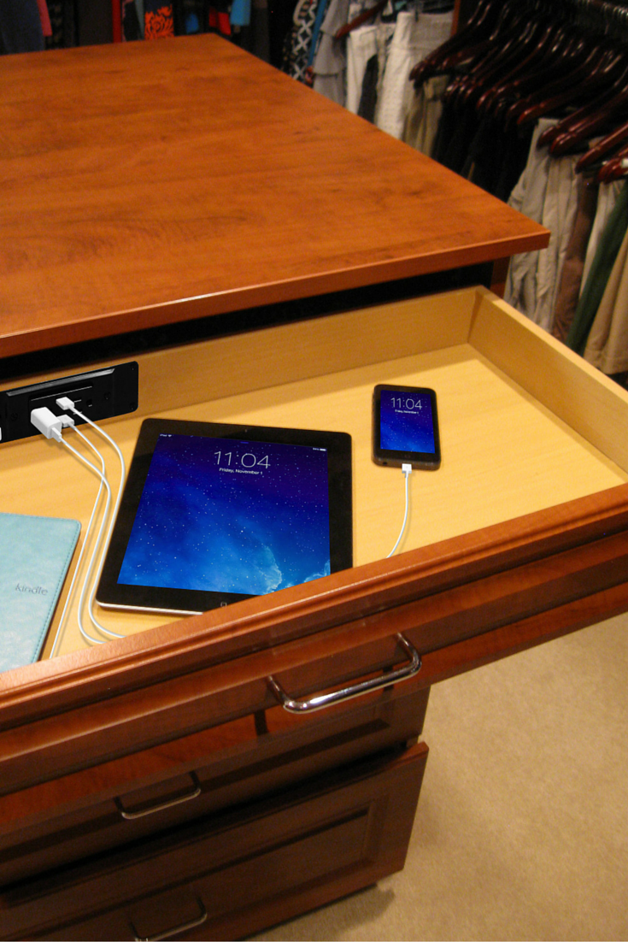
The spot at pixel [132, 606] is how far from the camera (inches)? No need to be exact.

roughly 28in

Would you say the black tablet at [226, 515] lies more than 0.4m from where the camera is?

yes

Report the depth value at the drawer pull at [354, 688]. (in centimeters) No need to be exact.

roughly 66cm

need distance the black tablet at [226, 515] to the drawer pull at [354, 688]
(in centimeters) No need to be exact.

roughly 19cm

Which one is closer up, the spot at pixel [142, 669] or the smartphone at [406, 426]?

the spot at pixel [142, 669]

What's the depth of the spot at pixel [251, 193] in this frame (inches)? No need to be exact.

roughly 37in

